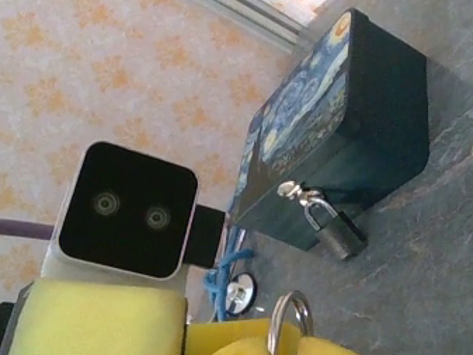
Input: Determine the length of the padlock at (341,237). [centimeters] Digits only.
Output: 5.9
